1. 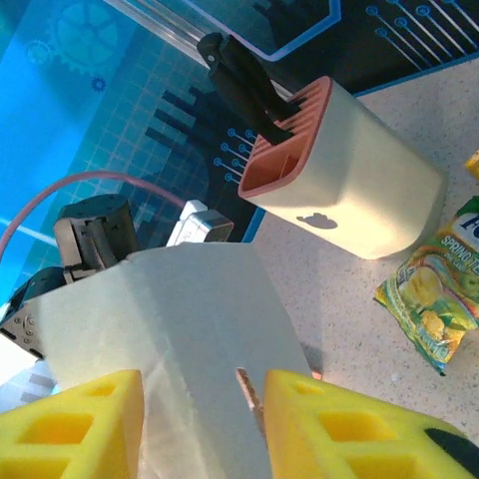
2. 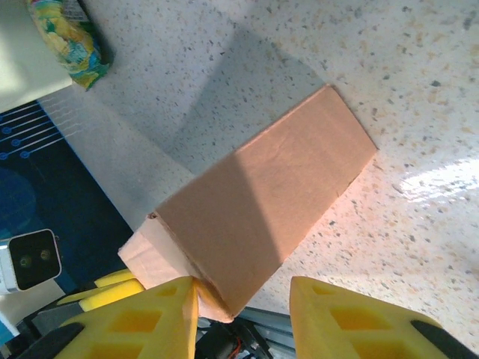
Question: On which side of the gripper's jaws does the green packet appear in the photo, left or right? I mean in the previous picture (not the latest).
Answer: right

